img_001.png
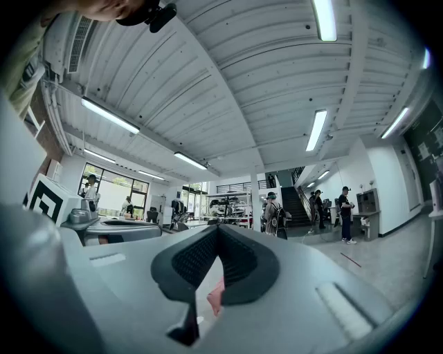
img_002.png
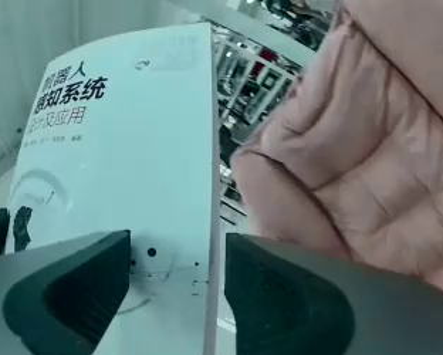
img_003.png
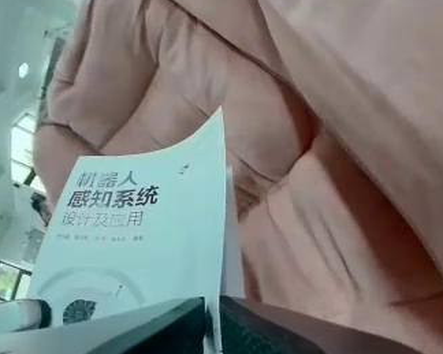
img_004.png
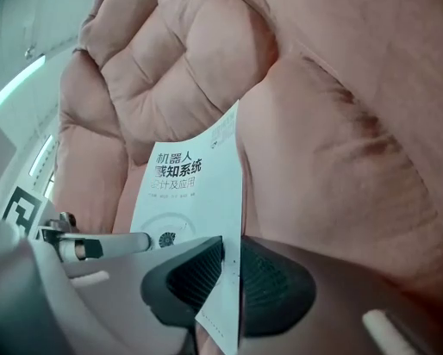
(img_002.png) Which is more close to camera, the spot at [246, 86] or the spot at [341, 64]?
the spot at [341, 64]
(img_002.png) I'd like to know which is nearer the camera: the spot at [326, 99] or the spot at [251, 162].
the spot at [326, 99]
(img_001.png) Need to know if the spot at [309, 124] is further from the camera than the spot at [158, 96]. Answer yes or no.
yes
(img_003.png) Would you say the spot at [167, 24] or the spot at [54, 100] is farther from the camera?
the spot at [54, 100]
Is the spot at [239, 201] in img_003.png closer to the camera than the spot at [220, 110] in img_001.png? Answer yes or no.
yes
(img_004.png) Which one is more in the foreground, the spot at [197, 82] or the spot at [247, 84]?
the spot at [247, 84]
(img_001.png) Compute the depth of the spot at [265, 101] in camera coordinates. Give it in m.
roughly 1.44 meters
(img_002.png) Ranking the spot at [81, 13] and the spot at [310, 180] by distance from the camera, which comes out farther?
the spot at [81, 13]
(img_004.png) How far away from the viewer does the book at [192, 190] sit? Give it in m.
roughly 0.15 meters
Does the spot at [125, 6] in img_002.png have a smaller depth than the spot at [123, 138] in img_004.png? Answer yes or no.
no
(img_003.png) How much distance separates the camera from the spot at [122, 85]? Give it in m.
roughly 0.33 meters
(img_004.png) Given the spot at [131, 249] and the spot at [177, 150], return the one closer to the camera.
the spot at [131, 249]
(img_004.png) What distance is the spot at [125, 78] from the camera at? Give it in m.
roughly 0.19 meters
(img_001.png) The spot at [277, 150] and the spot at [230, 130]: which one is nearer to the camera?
the spot at [230, 130]
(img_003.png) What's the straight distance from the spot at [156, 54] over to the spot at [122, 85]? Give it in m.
roughly 0.08 meters
